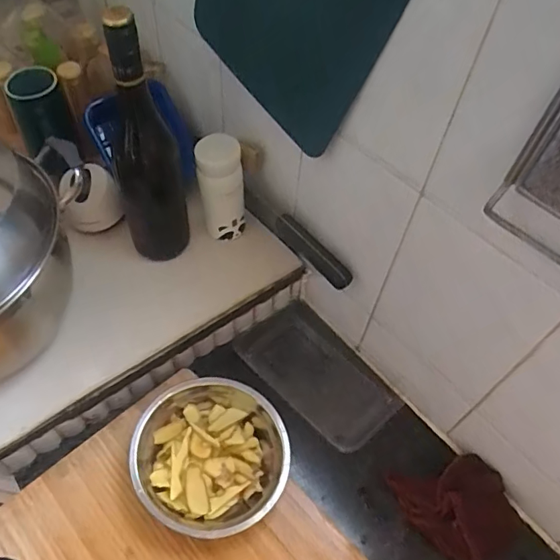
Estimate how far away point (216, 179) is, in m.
0.60
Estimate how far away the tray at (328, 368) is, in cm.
64.7
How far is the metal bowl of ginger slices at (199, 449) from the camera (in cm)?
55.4
